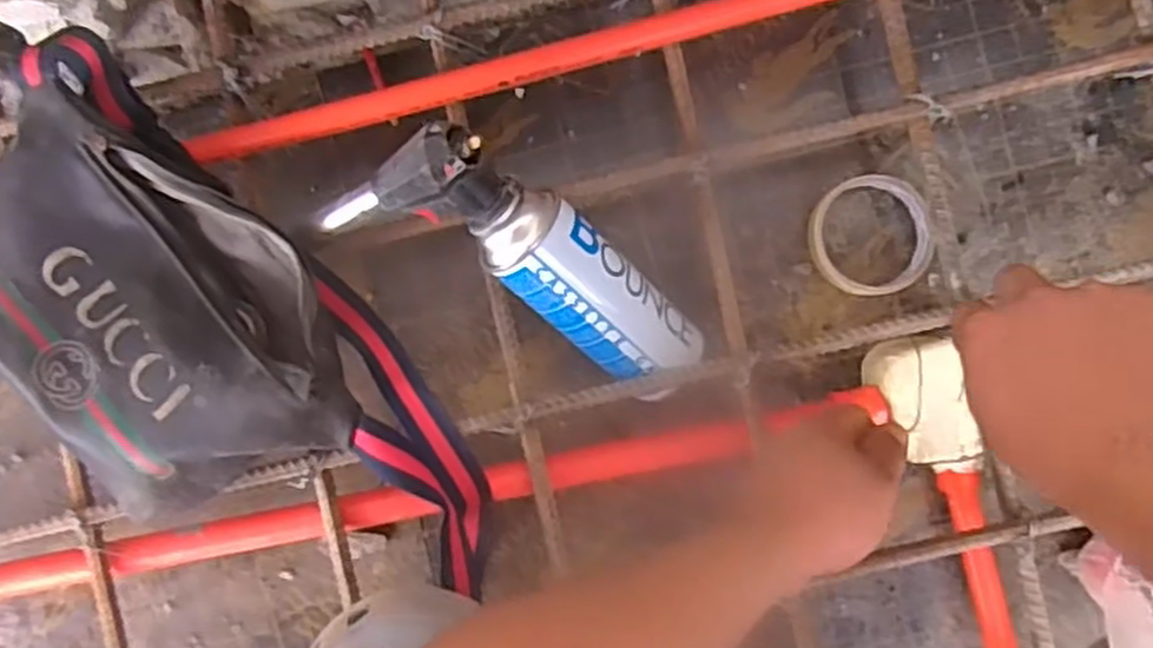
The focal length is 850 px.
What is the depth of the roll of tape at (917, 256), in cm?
62.2
